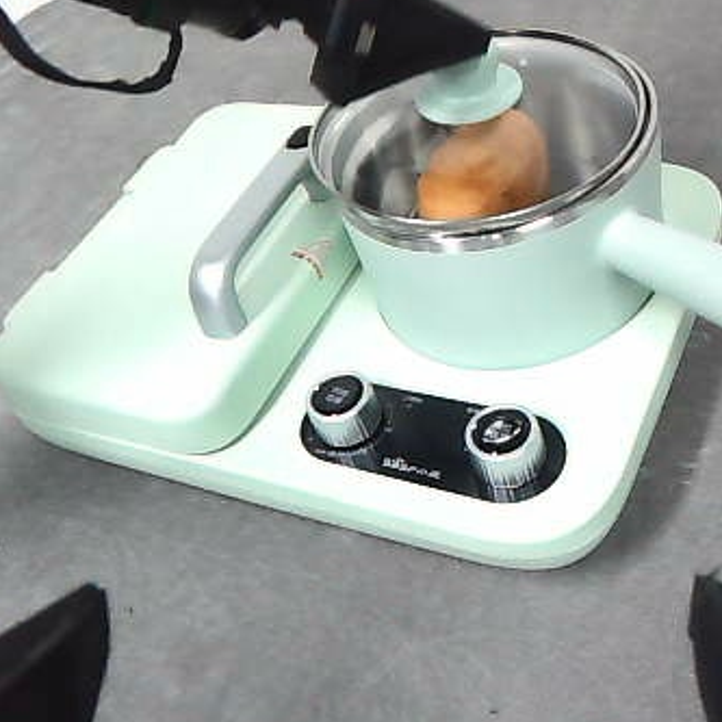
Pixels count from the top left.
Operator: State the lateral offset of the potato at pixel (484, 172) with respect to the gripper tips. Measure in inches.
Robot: Right 1.6 in.
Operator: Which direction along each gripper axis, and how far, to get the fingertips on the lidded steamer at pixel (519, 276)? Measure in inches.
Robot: Right 2.1 in, then down 1.6 in, then forward 12.2 in.
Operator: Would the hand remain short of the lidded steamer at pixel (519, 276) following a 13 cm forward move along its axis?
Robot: Yes.
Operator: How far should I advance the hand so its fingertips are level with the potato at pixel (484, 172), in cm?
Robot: 34.6 cm.
